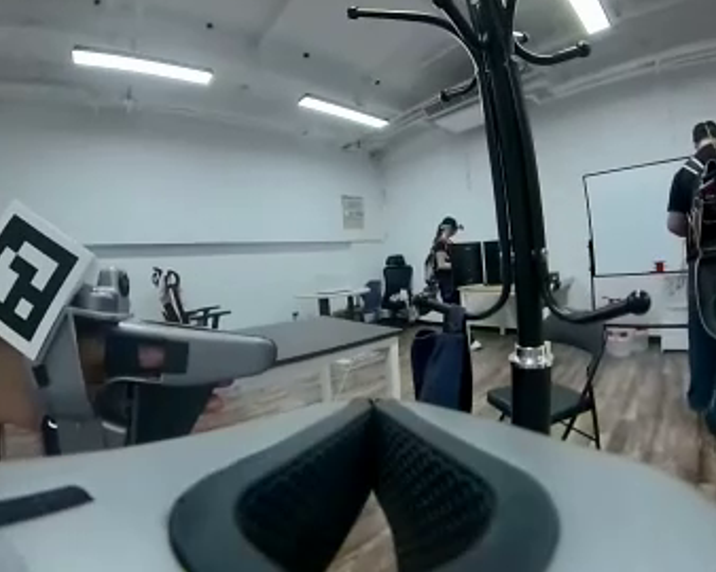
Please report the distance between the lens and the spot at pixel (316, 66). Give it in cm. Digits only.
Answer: 320.2
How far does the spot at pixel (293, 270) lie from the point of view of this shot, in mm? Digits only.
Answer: 4321
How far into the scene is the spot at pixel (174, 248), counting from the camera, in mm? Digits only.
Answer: 3450
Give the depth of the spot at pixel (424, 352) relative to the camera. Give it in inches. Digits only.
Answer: 15.7
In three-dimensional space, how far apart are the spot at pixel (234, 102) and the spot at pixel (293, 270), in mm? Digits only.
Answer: 2308
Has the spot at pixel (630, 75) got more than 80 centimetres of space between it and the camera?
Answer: Yes.
